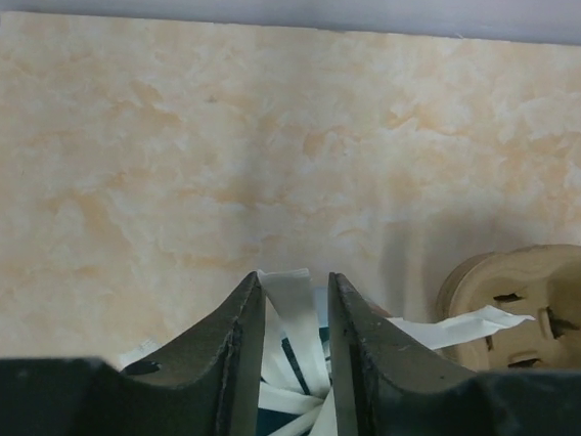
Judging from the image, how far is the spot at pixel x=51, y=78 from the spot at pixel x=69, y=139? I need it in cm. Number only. 5.2
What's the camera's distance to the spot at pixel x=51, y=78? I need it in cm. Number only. 35.3
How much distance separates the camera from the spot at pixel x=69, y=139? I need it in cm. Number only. 34.8
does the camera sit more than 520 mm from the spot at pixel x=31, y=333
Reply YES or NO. NO
